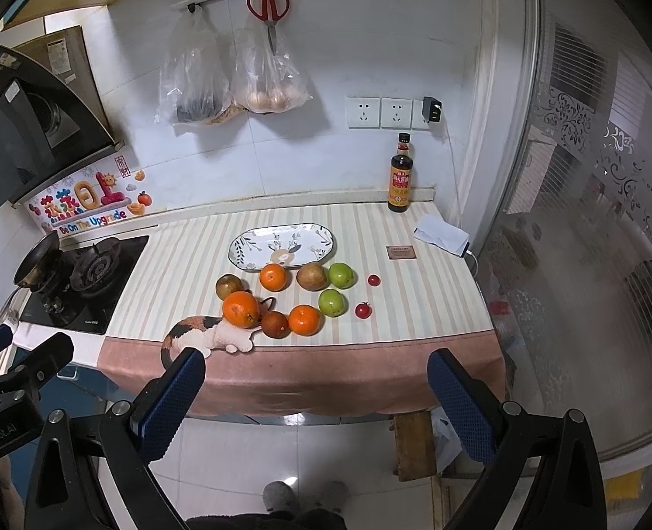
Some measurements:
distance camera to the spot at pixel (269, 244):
28.4 in
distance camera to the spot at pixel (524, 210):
21.4 in
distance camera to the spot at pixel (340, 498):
32.0 in
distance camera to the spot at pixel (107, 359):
19.3 in
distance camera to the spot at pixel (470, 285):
23.8 in
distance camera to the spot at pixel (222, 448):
38.6 in
